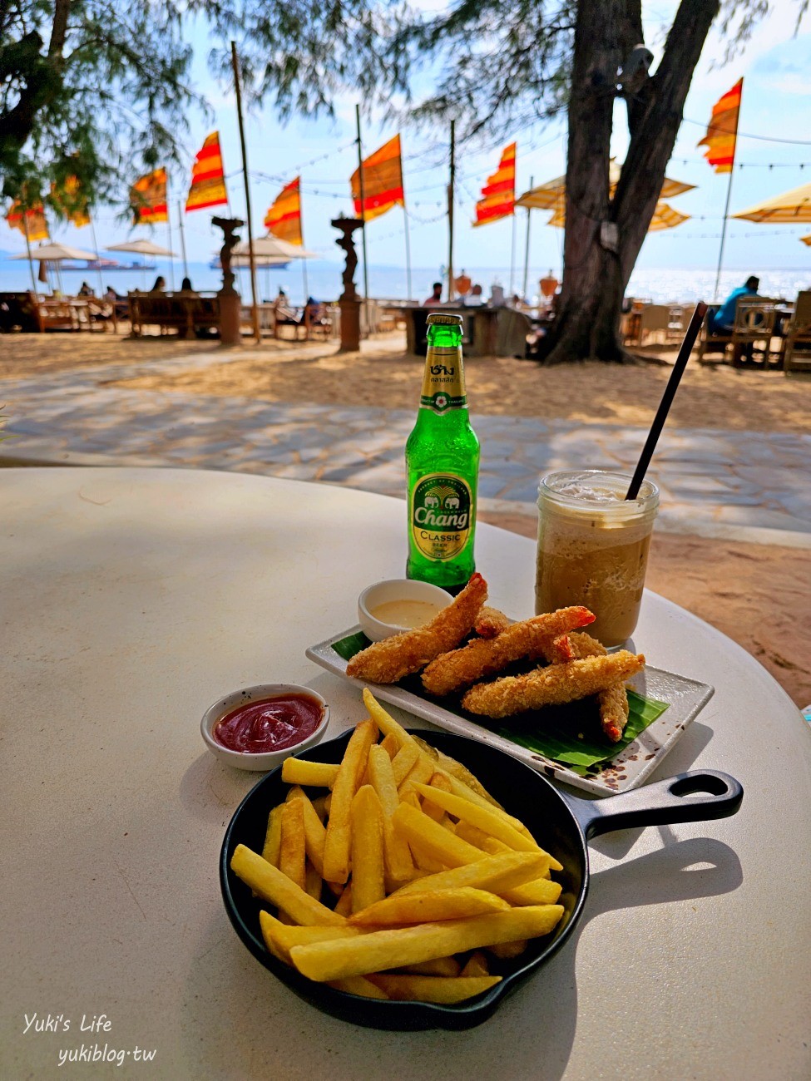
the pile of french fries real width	5 inches
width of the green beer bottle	2 inches
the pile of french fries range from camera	16 inches
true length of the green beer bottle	9 inches
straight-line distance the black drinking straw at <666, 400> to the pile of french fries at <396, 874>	15 inches
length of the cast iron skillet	10 inches
